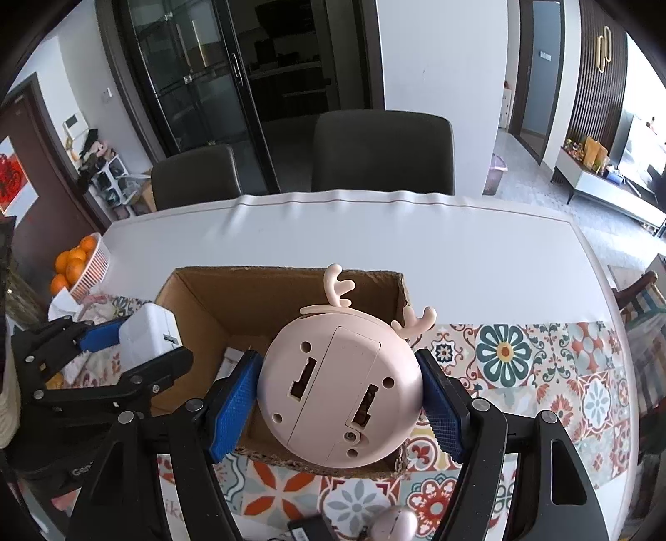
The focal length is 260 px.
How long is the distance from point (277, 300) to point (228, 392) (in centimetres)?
16.8

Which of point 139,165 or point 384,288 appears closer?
point 384,288

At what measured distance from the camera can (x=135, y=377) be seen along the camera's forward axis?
0.09 m

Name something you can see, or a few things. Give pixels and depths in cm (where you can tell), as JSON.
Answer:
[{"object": "white table", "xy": [375, 237], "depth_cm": 43.2}, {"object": "pink mouse", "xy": [393, 527]}, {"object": "black adapter", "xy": [306, 531]}, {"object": "patterned runner", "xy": [541, 366], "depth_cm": 26.2}]

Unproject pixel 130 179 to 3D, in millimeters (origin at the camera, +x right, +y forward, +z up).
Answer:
(-1501, 1291, 780)

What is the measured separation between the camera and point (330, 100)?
1.22 metres

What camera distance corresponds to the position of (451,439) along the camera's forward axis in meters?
0.07

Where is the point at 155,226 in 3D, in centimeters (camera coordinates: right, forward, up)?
(-50.9, 57.5, 17.0)

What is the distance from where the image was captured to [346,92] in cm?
113.1

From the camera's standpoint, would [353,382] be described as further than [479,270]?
No

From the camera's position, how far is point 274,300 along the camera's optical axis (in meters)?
0.25

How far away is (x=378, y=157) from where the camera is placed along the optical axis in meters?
0.60

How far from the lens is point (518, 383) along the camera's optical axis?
10.20 inches

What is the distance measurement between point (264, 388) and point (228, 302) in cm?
19.1

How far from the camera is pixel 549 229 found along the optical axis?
398 millimetres

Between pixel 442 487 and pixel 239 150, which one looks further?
pixel 239 150

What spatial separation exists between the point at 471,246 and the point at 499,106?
1.11 meters

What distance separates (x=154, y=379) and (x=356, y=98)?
1.53 meters
